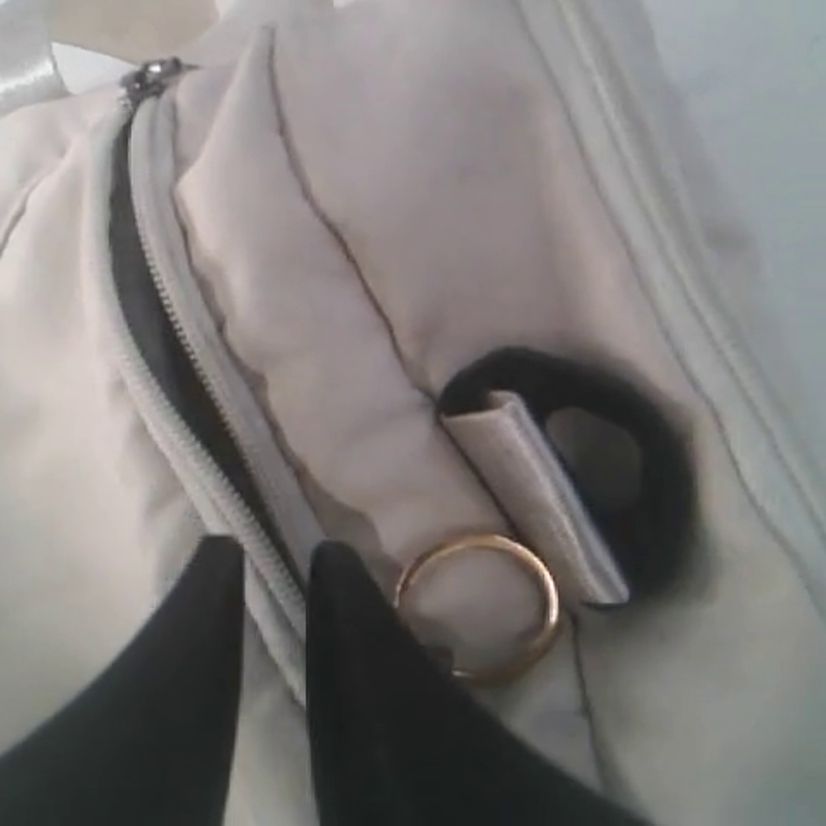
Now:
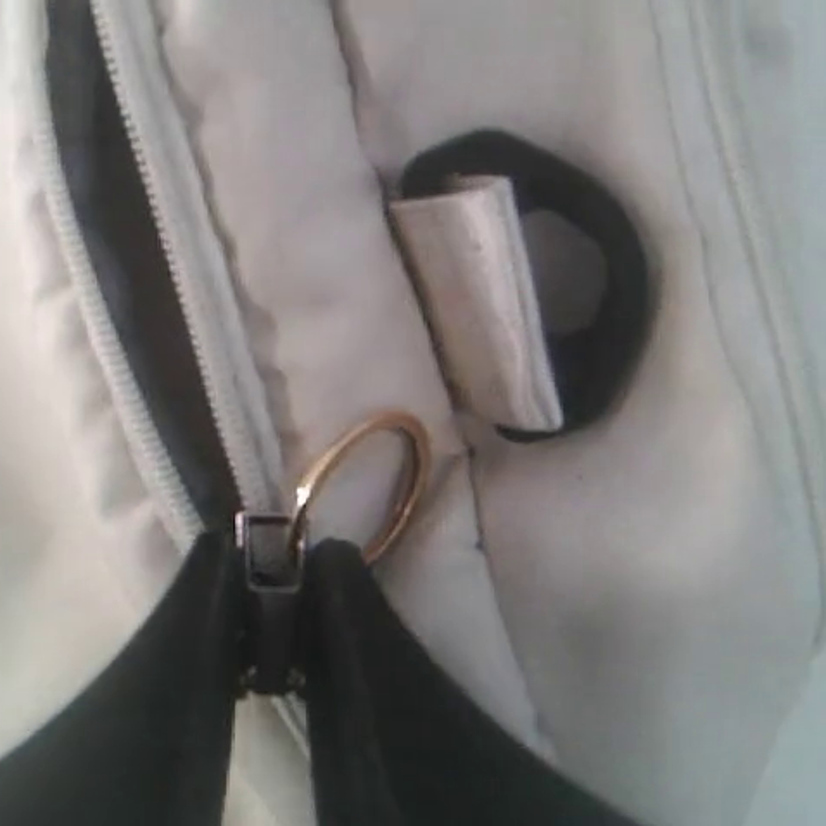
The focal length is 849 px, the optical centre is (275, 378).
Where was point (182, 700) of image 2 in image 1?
on the gripper
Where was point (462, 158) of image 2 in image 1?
[473, 373]
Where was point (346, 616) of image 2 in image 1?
on the gripper
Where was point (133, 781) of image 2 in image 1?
on the gripper
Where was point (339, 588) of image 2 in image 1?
on the gripper
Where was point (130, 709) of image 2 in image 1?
on the gripper
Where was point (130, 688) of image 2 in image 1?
on the gripper
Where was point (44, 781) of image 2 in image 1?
on the gripper
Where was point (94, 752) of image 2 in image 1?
on the gripper
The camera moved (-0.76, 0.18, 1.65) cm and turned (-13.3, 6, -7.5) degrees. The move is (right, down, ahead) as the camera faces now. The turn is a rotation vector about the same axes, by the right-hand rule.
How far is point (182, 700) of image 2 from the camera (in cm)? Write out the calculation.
Same point in image 1: it moves with the camera, so can't triangulate
Depth ≈ 7.7 cm
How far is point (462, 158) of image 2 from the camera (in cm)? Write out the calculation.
Same point in image 1: (473, 373)
Lens distortion: small
Corrected for the turn = (473, 373) rotated by (13.3, -6, 7.5) degrees = (397, 195)
Disparity in x = 397 - 462 = -65 px
Pixels from centre = 397 - 275 = 122 px
Depth = (focal length * move right - pixels from centre * move ahead) / disparity = (849 * (-0.76) - 122 * 1.65) / (-65) = (-645.24 - 201.3) / (-65) = -846.54 / (-65) = 13.0 cm
